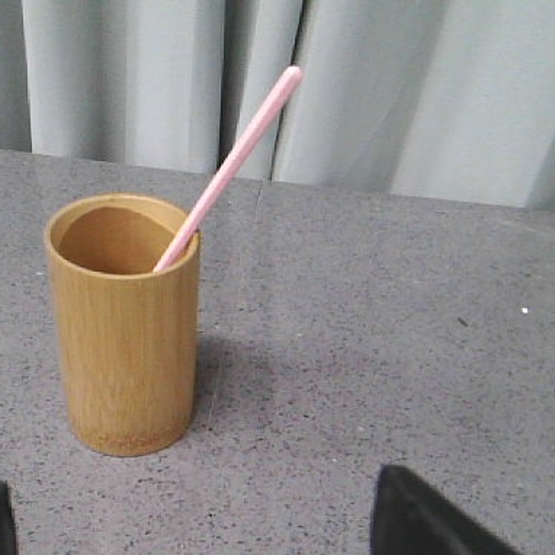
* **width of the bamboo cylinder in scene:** 7 cm
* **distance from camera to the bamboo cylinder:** 34 cm
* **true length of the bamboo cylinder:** 15 cm
